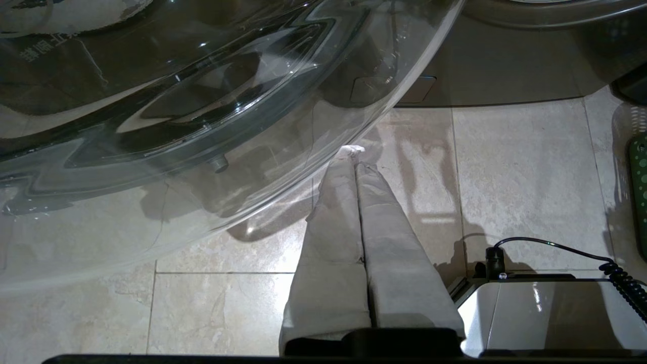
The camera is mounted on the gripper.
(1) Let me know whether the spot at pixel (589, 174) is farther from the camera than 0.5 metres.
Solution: Yes.
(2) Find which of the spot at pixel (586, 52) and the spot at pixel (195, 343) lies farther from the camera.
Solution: The spot at pixel (195, 343).
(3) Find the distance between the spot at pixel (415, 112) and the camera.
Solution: Around 0.820 metres.
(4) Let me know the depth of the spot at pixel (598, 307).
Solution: Around 0.466 metres.
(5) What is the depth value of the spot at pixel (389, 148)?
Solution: Around 0.800 metres.
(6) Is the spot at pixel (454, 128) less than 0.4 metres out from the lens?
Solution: No.
